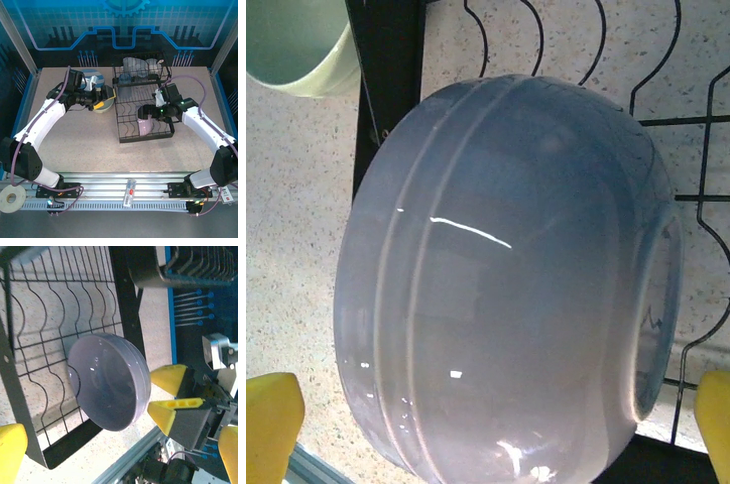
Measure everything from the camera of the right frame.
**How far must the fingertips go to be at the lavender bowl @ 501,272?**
0.029 metres

